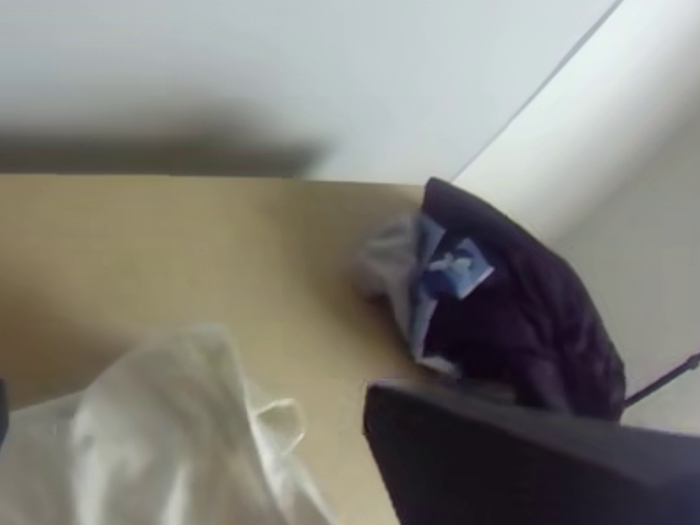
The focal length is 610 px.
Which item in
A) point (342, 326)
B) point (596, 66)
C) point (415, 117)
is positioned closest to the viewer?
point (342, 326)

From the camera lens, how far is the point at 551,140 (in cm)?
123.9

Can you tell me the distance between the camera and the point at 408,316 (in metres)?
0.579

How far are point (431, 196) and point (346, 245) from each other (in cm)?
11.4

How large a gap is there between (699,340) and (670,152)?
53.6 cm

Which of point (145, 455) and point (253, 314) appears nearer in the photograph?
point (145, 455)

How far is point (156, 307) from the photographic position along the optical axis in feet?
1.441

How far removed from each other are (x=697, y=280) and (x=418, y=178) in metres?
1.042

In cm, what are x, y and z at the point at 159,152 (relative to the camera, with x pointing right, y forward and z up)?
(-22.0, 67.8, 13.0)

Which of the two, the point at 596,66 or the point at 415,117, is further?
the point at 596,66

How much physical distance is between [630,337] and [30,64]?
173.4 cm

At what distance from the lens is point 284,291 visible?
1.755 ft

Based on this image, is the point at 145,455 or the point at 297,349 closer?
the point at 145,455

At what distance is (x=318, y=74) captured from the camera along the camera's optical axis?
2.310 ft

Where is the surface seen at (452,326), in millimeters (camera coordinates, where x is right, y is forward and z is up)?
(94, 546, -57)

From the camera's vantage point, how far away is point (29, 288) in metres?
0.378

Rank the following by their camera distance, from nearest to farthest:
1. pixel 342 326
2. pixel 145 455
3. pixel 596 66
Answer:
1. pixel 145 455
2. pixel 342 326
3. pixel 596 66

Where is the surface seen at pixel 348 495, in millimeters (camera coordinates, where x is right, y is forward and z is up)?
(6, 450, -180)

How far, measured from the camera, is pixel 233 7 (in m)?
0.550

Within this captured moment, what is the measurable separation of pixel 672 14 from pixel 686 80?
385 millimetres

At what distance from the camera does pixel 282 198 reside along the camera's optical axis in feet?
2.002

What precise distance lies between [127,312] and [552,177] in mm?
1247

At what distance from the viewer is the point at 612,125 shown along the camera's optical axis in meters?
1.346
